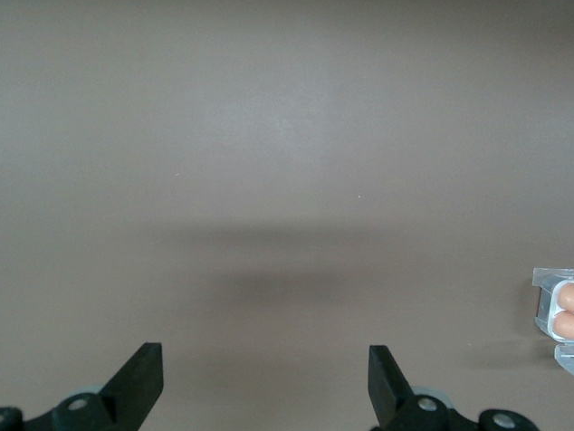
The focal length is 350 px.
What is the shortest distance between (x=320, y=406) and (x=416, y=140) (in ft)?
1.48

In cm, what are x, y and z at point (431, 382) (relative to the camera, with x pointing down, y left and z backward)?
(27.7, -24.0, -57.3)

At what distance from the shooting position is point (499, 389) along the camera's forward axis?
1.895 feet

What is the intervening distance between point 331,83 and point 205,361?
1.546ft

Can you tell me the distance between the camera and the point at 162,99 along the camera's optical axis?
50.5 cm

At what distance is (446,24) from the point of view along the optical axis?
0.50 meters

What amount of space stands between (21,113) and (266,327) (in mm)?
479

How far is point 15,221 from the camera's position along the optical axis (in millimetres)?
524

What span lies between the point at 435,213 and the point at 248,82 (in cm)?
34.1

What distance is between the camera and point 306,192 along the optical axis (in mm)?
527

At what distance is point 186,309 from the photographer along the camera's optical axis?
54.8 centimetres

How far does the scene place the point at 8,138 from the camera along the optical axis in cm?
50.8

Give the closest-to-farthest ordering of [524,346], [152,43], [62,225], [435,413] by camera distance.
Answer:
[435,413], [152,43], [62,225], [524,346]

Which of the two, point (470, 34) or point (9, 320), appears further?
point (9, 320)

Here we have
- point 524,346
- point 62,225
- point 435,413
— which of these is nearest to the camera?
point 435,413

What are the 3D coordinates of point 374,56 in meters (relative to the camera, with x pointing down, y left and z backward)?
(-0.228, -0.126, -0.503)

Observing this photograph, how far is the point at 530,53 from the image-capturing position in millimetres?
506

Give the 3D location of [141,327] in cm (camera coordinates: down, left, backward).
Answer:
(17.7, 22.9, -55.0)

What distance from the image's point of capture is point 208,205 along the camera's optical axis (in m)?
0.53

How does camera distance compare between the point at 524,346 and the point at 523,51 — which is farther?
the point at 524,346

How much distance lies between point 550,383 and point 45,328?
0.83 metres

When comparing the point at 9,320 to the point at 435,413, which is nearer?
the point at 435,413

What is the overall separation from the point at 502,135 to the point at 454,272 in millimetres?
221
